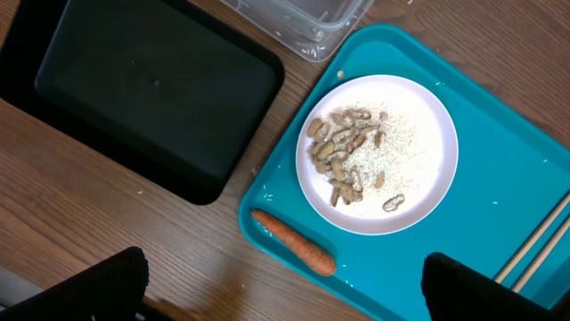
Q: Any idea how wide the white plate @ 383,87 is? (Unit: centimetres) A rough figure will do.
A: 19
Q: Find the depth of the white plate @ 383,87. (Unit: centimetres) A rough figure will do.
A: 33
